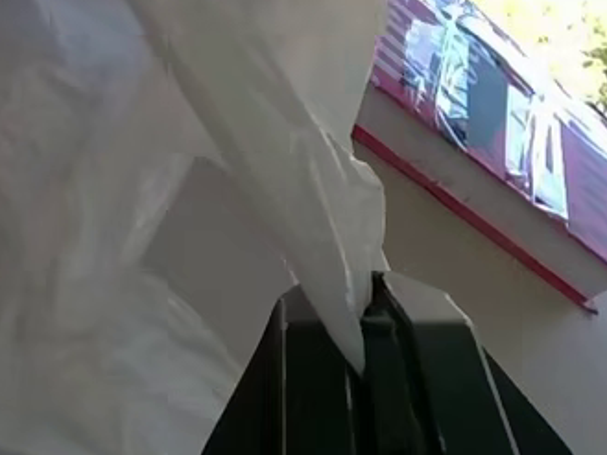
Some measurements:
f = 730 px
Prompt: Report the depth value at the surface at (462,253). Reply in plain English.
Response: The surface at (462,253) has a depth from the camera of 38.7 cm.

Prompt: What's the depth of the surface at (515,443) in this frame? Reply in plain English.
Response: The surface at (515,443) has a depth from the camera of 6.4 cm.

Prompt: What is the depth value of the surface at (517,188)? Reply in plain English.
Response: The picture puts the surface at (517,188) at a depth of 38.9 cm.

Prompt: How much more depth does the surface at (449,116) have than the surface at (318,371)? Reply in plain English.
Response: The depth gap between the surface at (318,371) and the farther surface at (449,116) is 31.7 cm.

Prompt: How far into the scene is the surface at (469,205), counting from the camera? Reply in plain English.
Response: Relative to the camera, the surface at (469,205) sits at a depth of 39.8 cm.

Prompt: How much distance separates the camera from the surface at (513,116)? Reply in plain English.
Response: In camera coordinates, the surface at (513,116) has a depth of 43.8 cm.

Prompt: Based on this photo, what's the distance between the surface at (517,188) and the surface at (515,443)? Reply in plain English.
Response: From the surface at (517,188) to the surface at (515,443) it is 34.1 cm.

